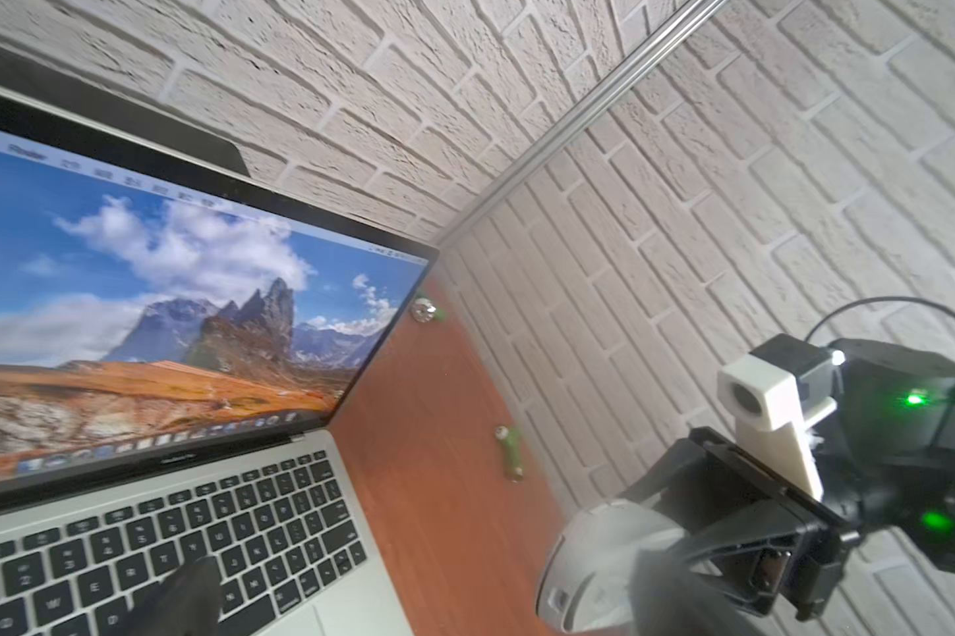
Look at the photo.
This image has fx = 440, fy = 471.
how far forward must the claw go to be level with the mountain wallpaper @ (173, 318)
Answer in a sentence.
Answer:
In the pointing direction, the distance still to close between the jaws and the mountain wallpaper @ (173, 318) is 6.1 inches.
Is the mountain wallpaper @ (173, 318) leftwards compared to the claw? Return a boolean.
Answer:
True
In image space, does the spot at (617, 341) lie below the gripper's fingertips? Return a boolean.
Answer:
False.
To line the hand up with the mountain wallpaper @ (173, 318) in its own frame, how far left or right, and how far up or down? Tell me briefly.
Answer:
Move 5.5 inches left and 0.8 inches down.
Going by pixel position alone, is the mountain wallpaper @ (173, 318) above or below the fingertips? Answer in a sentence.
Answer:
In the frame, the mountain wallpaper @ (173, 318) is above the fingertips.
